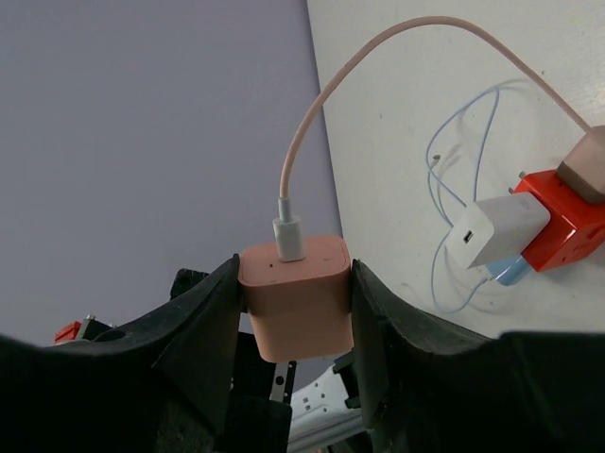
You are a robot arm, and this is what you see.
How far is the plug at (295, 307) from the white charger at (496, 231)?
It's about 18.6 cm.
Which object lies further away from the lens, the plug or the white charger?
The white charger is further.
What's the minimum gripper opening that fits around the plug?
I'd put it at 3.8 cm.
